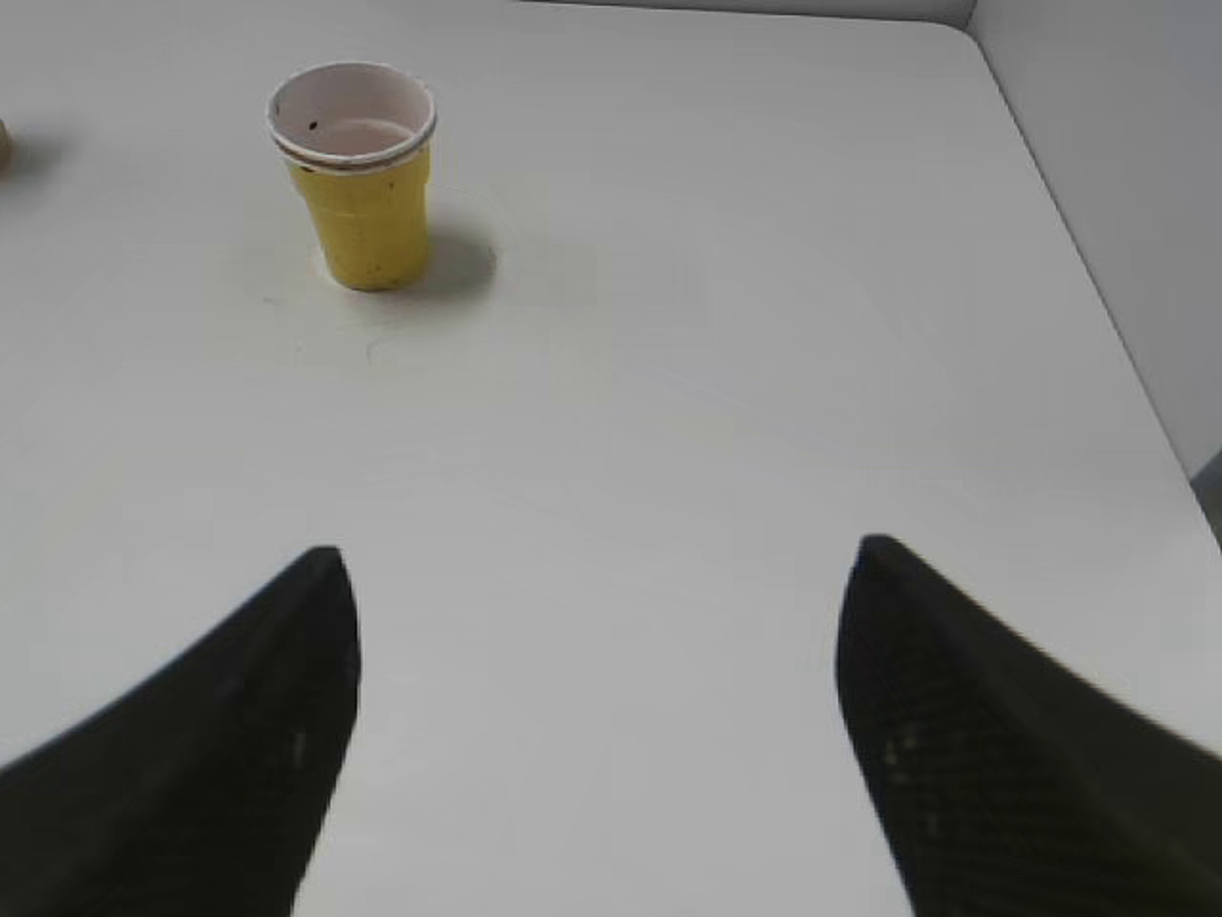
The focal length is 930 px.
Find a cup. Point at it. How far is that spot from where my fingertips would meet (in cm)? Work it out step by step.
Where the fingertips would meet: at (606, 620), depth ≈ 12.1 cm
Cup: at (350, 125), depth ≈ 43.1 cm
Ahead = object depth - fingertip depth = 43.1 - 12.1 = 31.0 cm
Right of the fingertips ≈ -12.0 cm
Down from the fingertips ≈ -16.2 cm
Straight-line distance = sqrt(ahead^2 + right^2 + down^2) = sqrt(31.0^2 + (-12.0)^2 + (-16.2)^2) = 37.0 cm
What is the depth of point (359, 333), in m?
0.425
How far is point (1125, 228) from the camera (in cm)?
45.4
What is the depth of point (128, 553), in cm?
35.2
